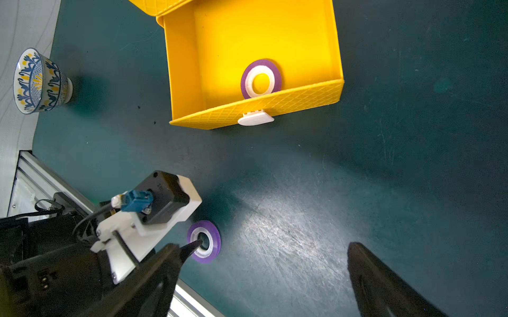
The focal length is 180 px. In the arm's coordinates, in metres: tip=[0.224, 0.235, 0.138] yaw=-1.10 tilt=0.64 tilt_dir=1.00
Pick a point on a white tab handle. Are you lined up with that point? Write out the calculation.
White tab handle: pixel (255, 120)
Where the gripper would land if lowered straight down: (299, 209)
Error right in the image ≈ -0.041 m
Error up in the image ≈ 0.097 m
Image right, in the arm's axes = (cos(yaw), sin(yaw)) = (cos(-1.10), sin(-1.10)) = (0.454, -0.891)
Image up, in the arm's axes = (-sin(yaw), cos(yaw)) = (0.891, 0.454)
Move = error right × image right + error up × image up = -0.041 × (0.454, -0.891) + 0.097 × (0.891, 0.454) = (0.068, 0.081) m
New position = tip + move = (0.224, 0.235) + (0.068, 0.081) = (0.292, 0.316) m
Distance to move = √(0.068² + 0.081²) = 0.106 m
Lined up (within 0.02 m)? 0.106 ≥ 0.02, so no
